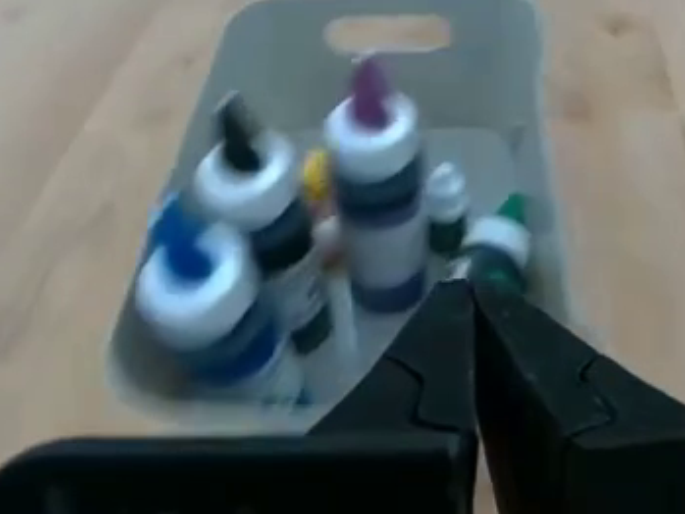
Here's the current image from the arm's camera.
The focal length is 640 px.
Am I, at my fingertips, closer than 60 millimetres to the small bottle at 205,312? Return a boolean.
False
